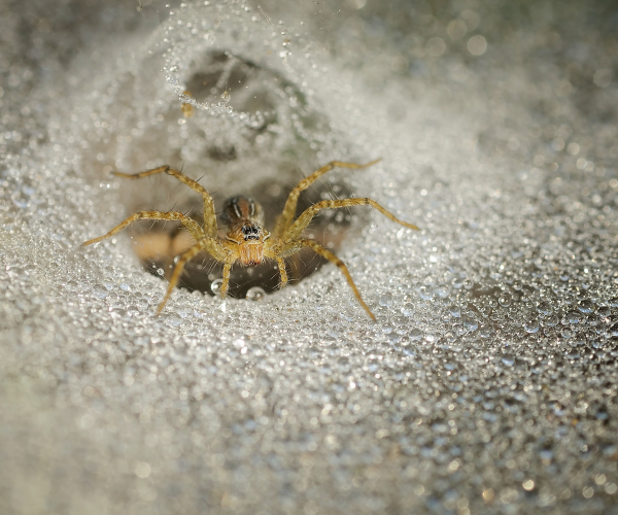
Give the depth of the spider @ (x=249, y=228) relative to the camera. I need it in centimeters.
6.8
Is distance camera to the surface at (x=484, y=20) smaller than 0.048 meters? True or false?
false
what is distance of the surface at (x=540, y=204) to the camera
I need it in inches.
2.7
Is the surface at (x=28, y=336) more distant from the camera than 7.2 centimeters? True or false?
false
